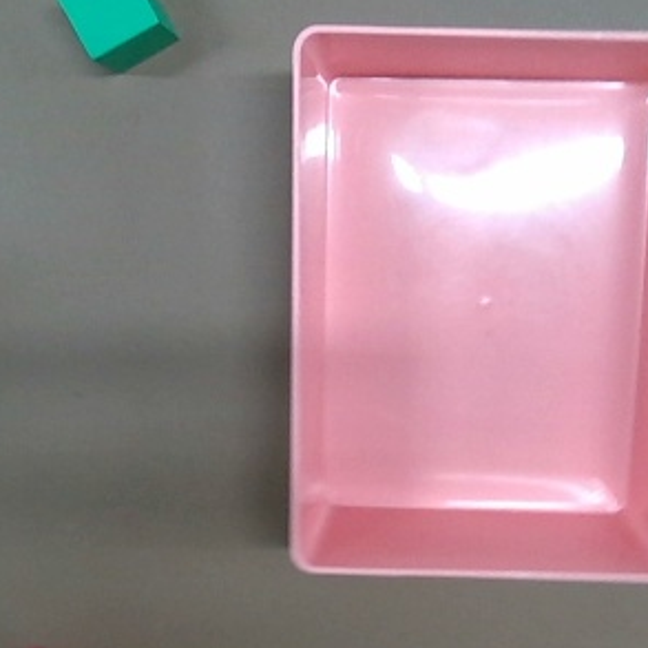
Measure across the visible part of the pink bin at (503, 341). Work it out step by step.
True size ≈ 32.7 cm
Edge pixels: (498, 577), (510, 33)
Size in pixels = √((510 - 498)² + (577 - 33)²) = 544 px
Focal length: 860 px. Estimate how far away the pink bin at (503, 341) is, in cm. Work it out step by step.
Depth = focal length · true size / size in pixels = 860 · 32.7 / 544 = 51.7 cm
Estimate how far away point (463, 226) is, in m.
0.59
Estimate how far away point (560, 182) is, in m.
0.58
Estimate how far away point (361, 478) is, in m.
0.62
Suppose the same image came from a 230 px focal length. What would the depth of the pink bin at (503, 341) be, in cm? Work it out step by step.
Depth = focal length · true size / size in pixels = 230 · 32.7 / 544 = 13.8 cm
